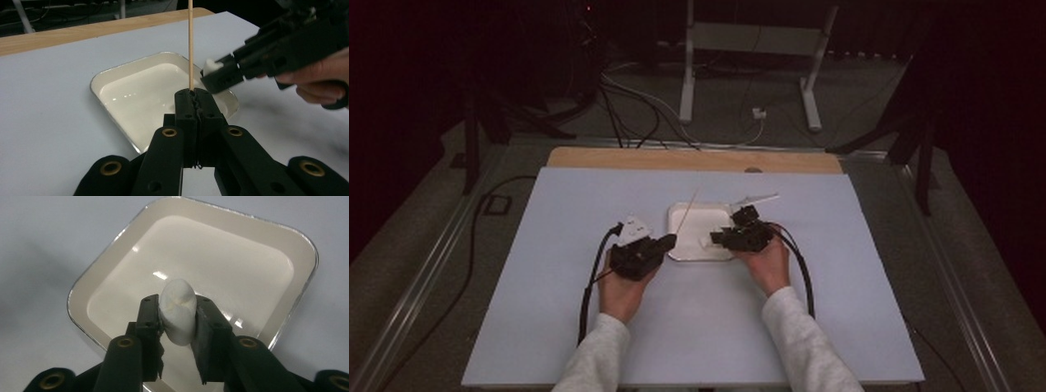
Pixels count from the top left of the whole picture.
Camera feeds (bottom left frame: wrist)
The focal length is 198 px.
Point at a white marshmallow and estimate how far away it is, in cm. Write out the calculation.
Location: (179, 312)
Endpoints: (177, 279), (177, 345)
Size in the image = 345 - 279 = 66 px
True size ≈ 3.1 cm
Depth = focal length · true size / size in the image = 198 · 3.1 / 66 = 9.3 cm
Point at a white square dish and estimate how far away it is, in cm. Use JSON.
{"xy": [218, 252], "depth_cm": 17.1}
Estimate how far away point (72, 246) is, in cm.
22.2
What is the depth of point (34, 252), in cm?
23.5
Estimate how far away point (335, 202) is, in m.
0.17
